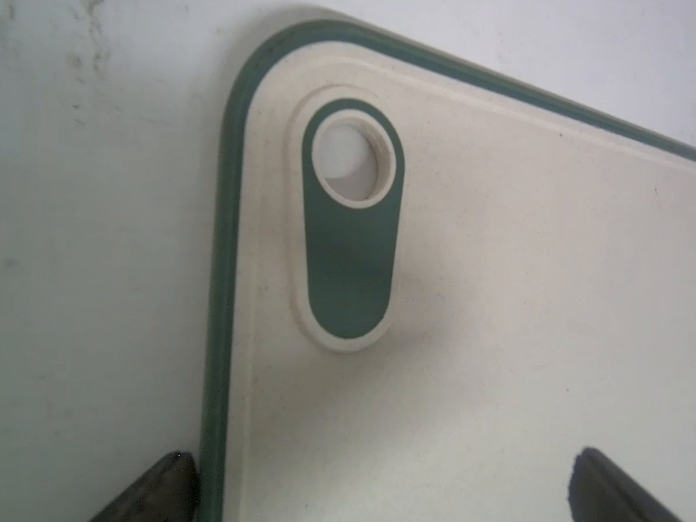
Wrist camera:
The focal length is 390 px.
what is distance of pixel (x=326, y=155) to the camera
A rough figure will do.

roughly 12 centimeters

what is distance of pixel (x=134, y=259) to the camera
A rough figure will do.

roughly 10 centimeters

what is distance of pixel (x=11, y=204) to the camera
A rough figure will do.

roughly 9 centimeters

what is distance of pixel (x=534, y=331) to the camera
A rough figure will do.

roughly 15 centimeters

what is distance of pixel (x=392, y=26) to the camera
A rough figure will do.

roughly 13 centimeters

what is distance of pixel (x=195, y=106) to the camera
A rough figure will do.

roughly 11 centimeters

